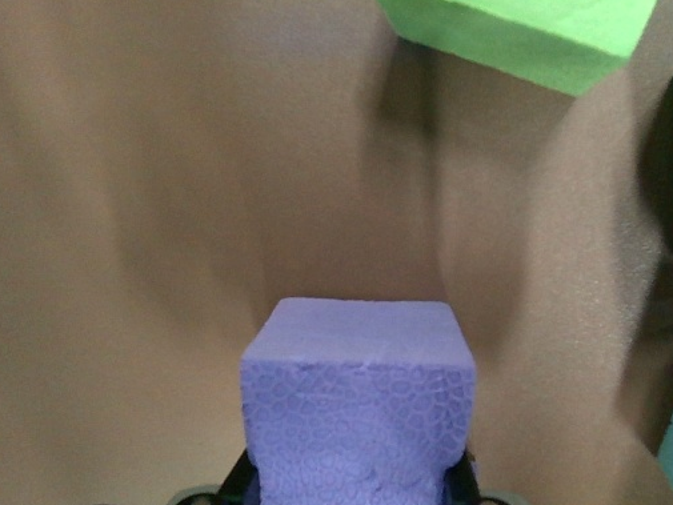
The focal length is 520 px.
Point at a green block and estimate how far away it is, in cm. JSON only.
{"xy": [553, 23], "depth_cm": 10.4}
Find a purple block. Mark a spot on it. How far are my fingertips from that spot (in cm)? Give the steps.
Where the fingertips would meet: at (358, 480), depth ≈ 16.4 cm
Purple block: at (357, 389), depth ≈ 12.5 cm
Forward = object depth − fingertip depth = 12.5 − 16.4 = -3.9 cm
Right of the fingertips ≈ 0.2 cm
Down from the fingertips ≈ -3.7 cm
Total distance = √(forward² + right² + down²) = √((-3.9)² + 0.2² + (-3.7)²) = 5.4 cm
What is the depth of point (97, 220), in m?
0.198
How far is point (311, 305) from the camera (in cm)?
17.5
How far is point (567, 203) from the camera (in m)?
0.166
